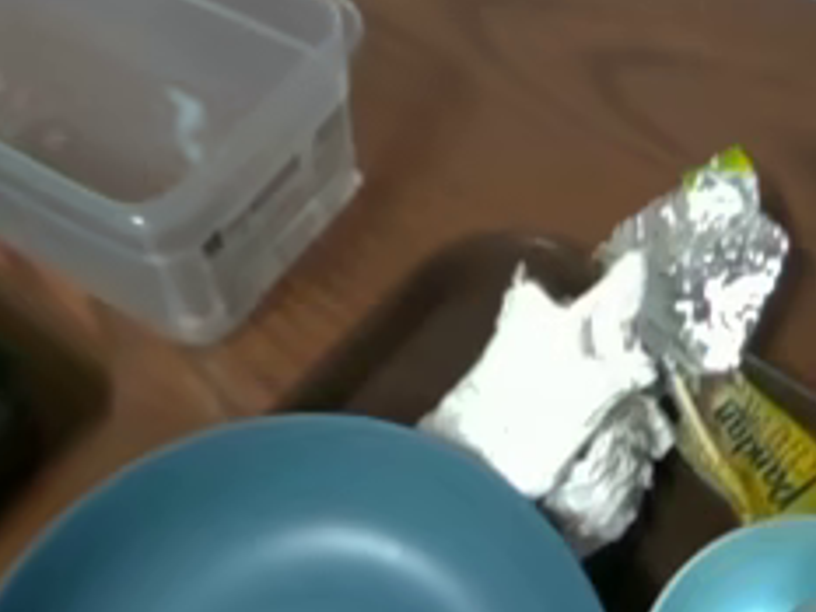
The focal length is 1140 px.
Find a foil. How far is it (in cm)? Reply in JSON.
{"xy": [709, 239], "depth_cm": 43.5}
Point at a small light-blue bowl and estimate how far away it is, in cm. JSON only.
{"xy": [796, 557], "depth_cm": 34.6}
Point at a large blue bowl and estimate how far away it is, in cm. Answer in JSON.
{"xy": [295, 610], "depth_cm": 38.6}
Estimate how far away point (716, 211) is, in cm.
43.7
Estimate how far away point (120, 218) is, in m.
0.394
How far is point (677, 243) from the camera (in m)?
0.442
